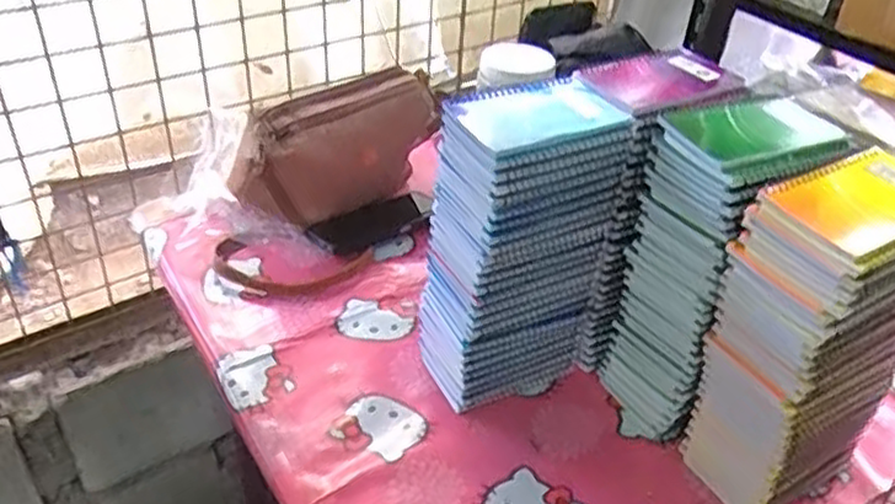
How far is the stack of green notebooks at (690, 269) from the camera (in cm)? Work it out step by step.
Endpoints: (818, 117), (620, 435)
True size ≈ 33.5 cm
Apparent size = √((818 - 620)² + (435 - 117)²) = 375 px
Focal length ≈ 800 px
Depth = focal length × true size / apparent size = 800 × 33.5 / 375 = 71.5 cm
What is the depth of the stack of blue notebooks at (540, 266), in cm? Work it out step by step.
Endpoints: (540, 83), (497, 398)
True size ≈ 29.0 cm
Apparent size = √((540 - 497)² + (398 - 83)²) = 318 px
Depth = focal length × true size / apparent size = 800 × 29.0 / 318 = 73.0 cm
